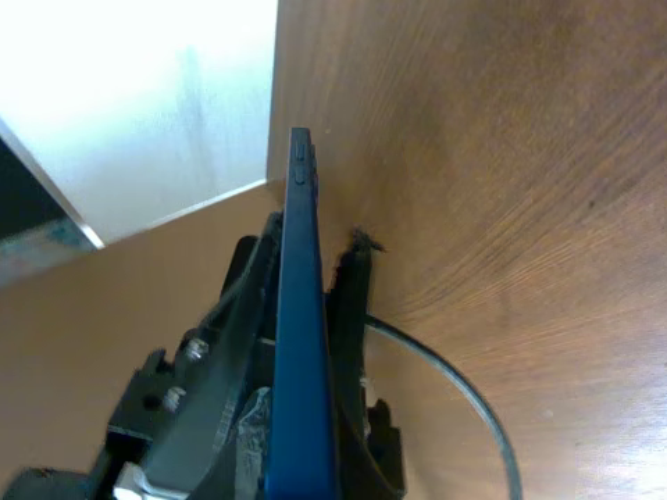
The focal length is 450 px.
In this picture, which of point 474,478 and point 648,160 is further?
point 474,478

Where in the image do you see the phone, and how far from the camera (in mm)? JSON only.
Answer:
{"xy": [298, 250], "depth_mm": 102}

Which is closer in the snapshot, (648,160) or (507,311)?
(648,160)

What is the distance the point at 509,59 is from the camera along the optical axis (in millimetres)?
289

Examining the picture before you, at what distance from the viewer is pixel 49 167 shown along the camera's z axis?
0.624m

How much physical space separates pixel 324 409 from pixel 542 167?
0.909ft

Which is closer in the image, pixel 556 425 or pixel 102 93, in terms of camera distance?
pixel 556 425

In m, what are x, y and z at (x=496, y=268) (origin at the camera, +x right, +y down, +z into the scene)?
(0.134, 0.016, 0.383)

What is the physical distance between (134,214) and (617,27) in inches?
31.91

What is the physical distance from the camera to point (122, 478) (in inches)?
5.34

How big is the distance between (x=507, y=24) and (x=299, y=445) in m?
0.292

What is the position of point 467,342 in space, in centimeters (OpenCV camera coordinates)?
(13.7, 9.5, 47.2)

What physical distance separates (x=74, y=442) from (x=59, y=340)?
7.35 inches

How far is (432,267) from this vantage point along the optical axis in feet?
1.563

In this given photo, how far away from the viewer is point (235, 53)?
60.1 centimetres

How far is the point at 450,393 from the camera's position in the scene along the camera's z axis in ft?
1.812

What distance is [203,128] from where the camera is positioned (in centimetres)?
71.3

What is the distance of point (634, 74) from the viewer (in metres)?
0.228
